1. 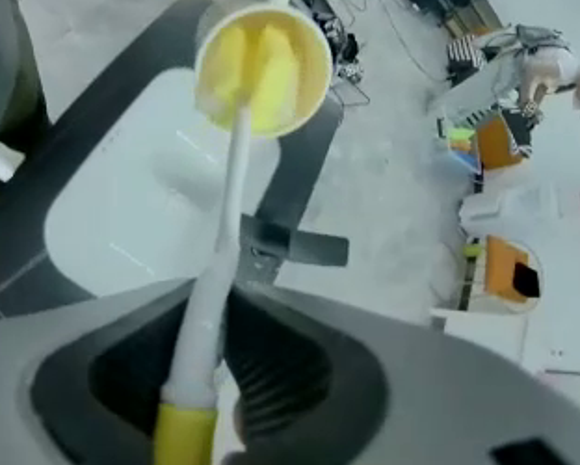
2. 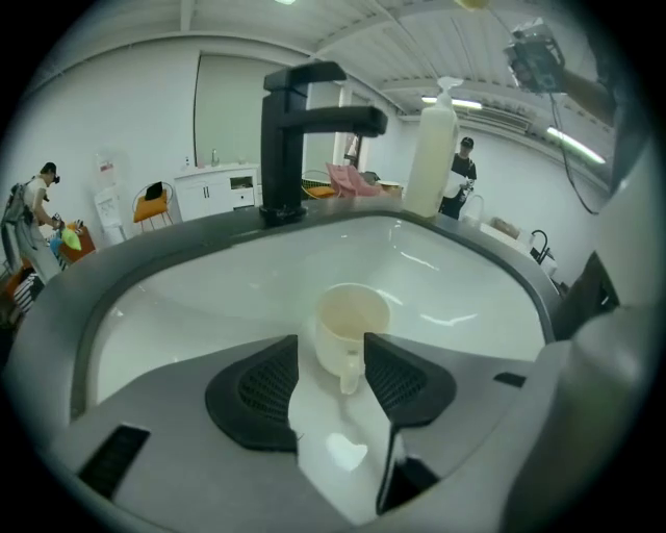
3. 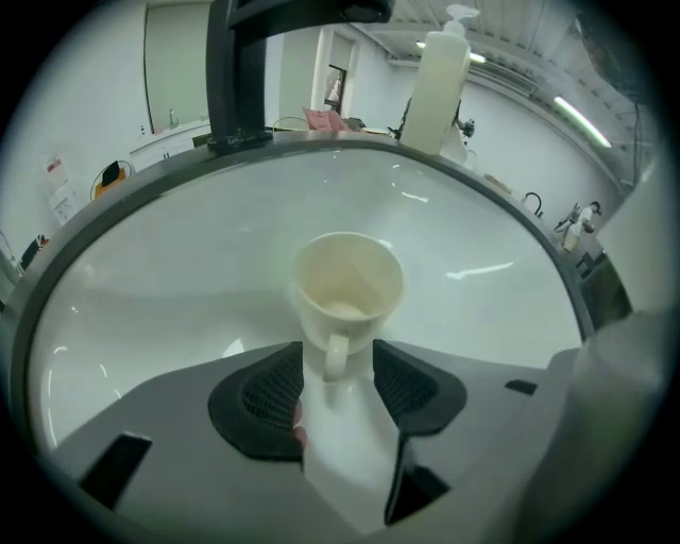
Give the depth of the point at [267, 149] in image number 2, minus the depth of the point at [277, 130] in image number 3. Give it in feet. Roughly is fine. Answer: -4
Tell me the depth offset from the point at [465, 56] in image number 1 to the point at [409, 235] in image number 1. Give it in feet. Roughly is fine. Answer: -2
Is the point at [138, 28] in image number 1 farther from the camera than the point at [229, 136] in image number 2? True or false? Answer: false
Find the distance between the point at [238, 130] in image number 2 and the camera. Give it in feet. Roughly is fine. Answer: 6
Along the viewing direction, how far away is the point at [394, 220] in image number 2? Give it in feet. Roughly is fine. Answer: 1
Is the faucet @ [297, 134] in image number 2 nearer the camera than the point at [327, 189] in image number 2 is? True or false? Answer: true
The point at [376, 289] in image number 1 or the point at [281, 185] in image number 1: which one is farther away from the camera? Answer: point at [376, 289] in image number 1
